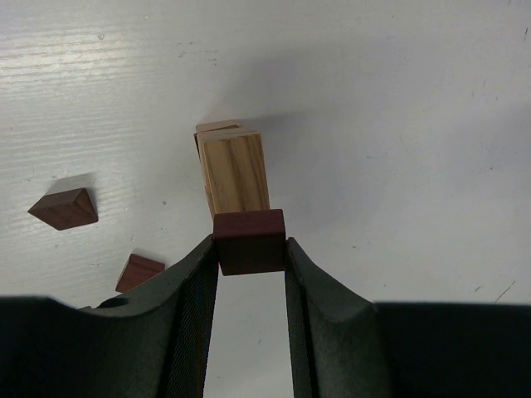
Cutting a strip off one side of this photo to lose the dark block @ (250,238) but keep the brown cube @ (141,269), which side should I cut, right or left?
(A) right
(B) left
A
If this photo were mirrored top-to-bottom, would the dark block @ (250,238) appear on the right or left of the brown cube @ (141,269)?
(A) right
(B) left
A
Would it be incorrect to say the dark block @ (250,238) sits farther from the lens than the brown cube @ (141,269)?
(A) no
(B) yes
B
If a radar at the camera scanned the scene, which of the dark block @ (250,238) or the brown cube @ (141,269) would give the shorter echo delay?
(A) the brown cube
(B) the dark block
B
